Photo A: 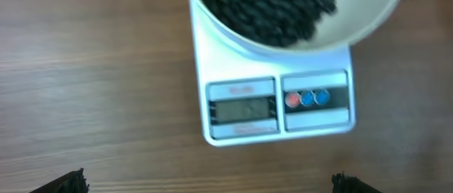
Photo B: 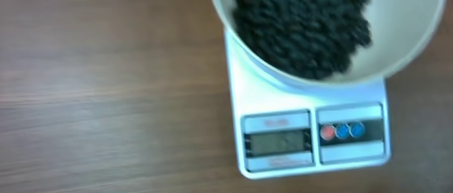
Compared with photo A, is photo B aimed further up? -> yes
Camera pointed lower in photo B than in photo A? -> no
